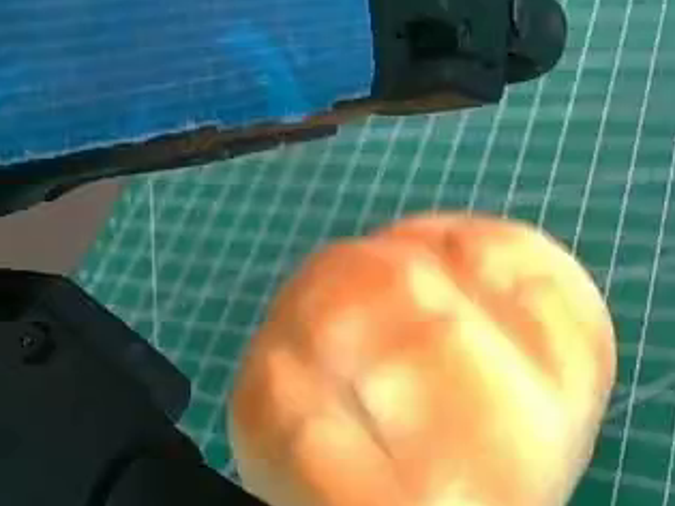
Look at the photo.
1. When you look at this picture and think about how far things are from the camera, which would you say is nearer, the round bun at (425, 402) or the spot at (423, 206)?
The round bun at (425, 402) is closest.
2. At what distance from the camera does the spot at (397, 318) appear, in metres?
It's about 0.150 metres away.
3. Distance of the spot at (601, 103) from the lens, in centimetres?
Depth: 22.7 centimetres.
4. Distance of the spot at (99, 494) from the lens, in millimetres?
87 millimetres or so.
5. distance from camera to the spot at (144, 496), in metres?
The depth is 0.089 metres.
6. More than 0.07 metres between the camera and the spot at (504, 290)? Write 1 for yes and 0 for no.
1
